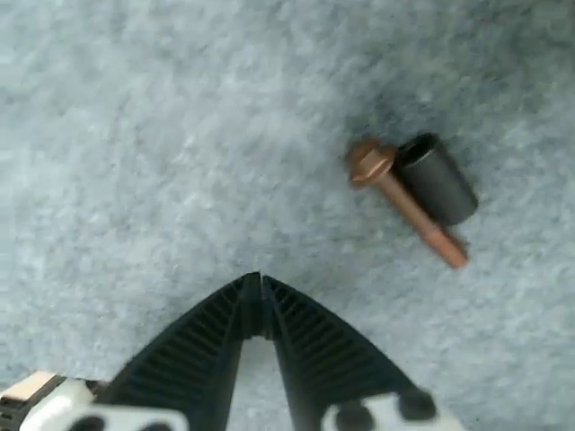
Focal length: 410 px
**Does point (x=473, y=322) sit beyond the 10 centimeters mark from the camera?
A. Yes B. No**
A

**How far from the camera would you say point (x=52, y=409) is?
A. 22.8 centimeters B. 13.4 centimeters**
A

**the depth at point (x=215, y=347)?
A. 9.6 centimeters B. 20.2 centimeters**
A

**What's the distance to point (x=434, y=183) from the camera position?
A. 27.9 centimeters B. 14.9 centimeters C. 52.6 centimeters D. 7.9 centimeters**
B

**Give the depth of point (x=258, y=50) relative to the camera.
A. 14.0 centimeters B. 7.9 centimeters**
A

